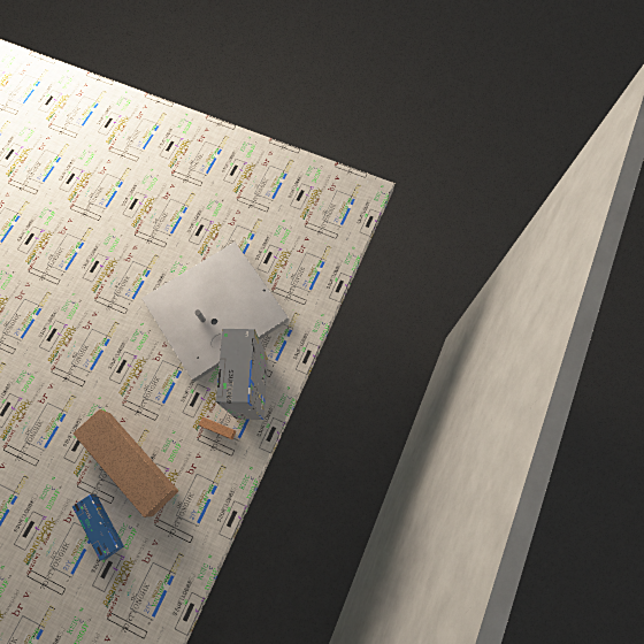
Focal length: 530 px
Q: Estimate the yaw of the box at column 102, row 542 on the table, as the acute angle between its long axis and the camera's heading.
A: About 32 degrees
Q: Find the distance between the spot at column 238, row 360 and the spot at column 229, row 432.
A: About 19.3cm
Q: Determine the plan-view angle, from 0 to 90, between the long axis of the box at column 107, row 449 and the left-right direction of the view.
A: About 44 degrees
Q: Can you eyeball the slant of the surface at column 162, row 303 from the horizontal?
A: About 0 degrees
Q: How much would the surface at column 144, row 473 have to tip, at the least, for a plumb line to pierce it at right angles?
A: About 1 degree
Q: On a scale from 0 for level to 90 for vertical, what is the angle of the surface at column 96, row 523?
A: About 1 degree
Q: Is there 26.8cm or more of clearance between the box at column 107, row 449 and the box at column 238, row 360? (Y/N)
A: N
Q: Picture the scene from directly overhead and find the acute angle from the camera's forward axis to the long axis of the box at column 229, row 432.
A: About 65 degrees
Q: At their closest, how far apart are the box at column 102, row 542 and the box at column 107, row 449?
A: About 4.8cm
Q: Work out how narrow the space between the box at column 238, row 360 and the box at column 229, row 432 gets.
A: About 2.0cm
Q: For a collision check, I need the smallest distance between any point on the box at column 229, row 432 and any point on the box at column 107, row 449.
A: About 10.2cm
